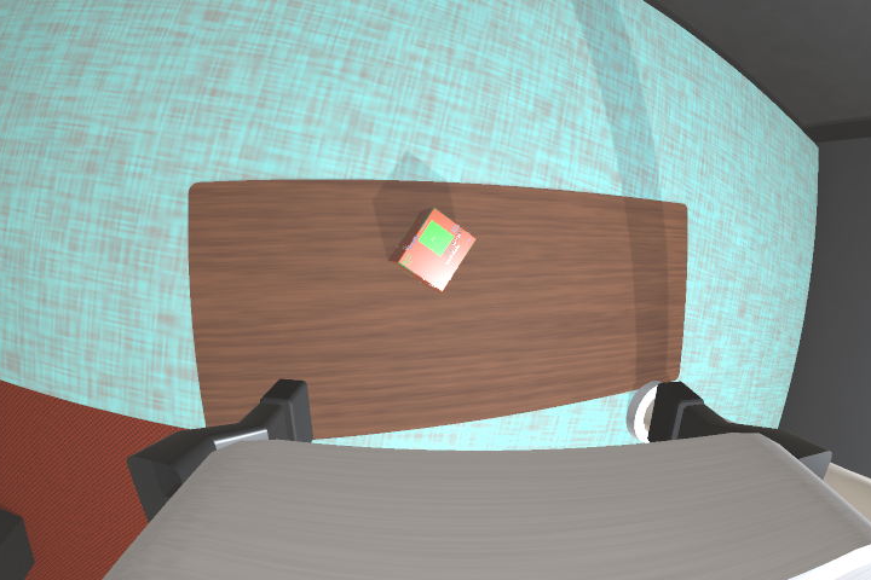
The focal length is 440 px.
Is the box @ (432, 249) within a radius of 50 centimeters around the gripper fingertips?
yep
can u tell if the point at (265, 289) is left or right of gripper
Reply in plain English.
In the photo, the point at (265, 289) is found to the left of the gripper.
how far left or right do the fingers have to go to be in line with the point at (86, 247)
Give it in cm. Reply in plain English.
The left/right displacement of the point at (86, 247) relative to the tool tip is 37.0 centimeters to the left.
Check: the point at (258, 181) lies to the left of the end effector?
yep
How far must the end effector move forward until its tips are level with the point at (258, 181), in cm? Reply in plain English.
For the fingertips to be even with the point at (258, 181), the arm must advance 27.8 centimeters.
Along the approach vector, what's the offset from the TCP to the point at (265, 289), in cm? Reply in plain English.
The approach-axis offset between the TCP and the point at (265, 289) is 27.1 centimeters.
